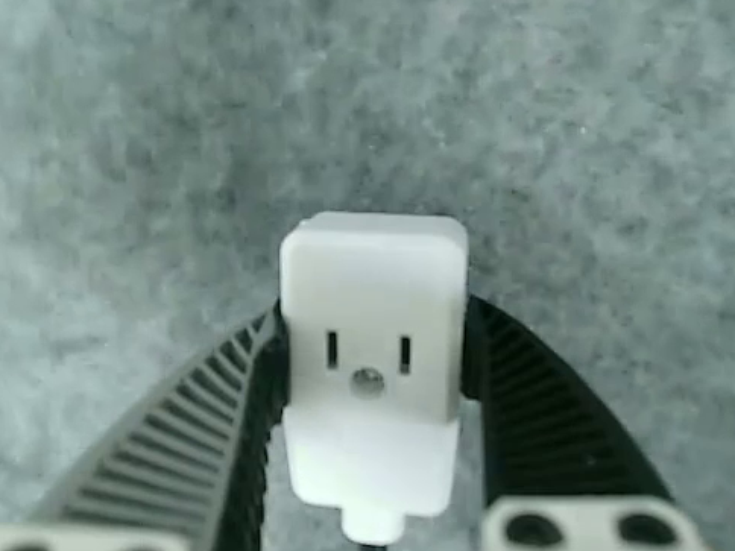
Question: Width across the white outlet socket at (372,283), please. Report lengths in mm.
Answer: I'd estimate 30 mm.

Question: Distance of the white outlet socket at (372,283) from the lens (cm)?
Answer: Roughly 11.2 cm from the viewpoint.

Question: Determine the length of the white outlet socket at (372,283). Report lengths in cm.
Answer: About 6.0 cm, I think.

